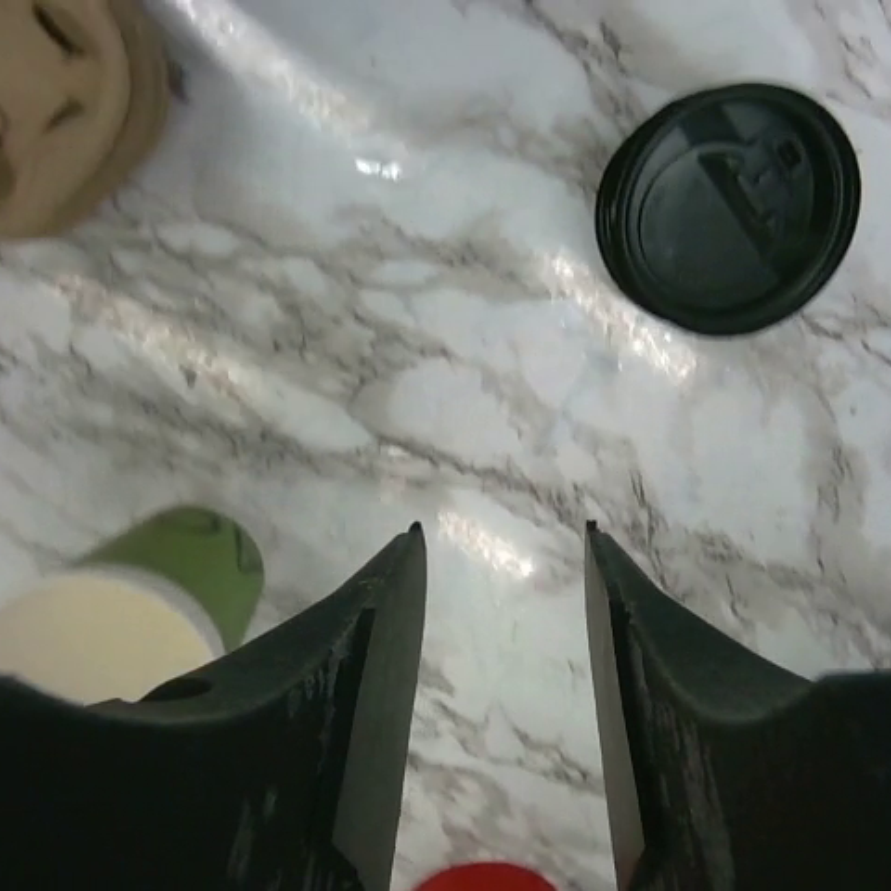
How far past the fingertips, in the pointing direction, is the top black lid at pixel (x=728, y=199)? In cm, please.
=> 17.1
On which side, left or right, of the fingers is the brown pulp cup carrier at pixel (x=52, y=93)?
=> left
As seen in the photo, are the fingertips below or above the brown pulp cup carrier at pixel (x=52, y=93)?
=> below
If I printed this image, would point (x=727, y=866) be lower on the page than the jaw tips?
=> yes
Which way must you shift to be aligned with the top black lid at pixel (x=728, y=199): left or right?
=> right
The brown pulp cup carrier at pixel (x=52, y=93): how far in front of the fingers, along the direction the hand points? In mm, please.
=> 198
